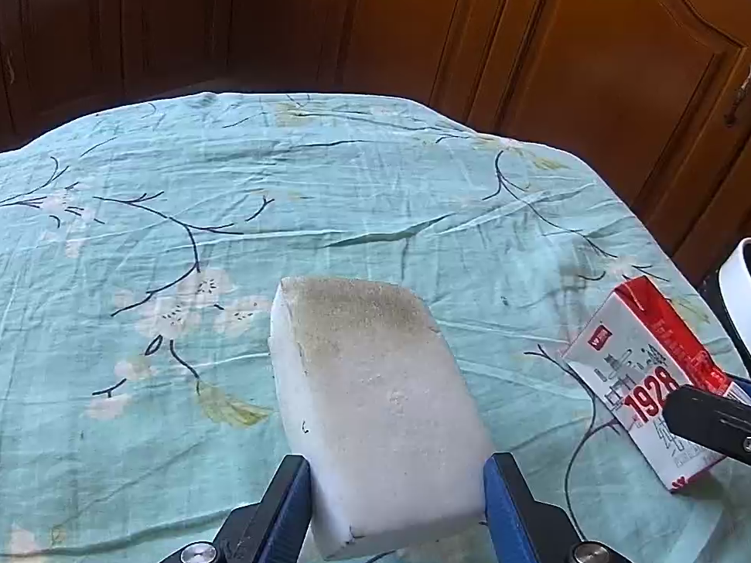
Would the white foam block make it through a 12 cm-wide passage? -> Yes.
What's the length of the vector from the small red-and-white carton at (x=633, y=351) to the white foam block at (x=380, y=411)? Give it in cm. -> 12.3
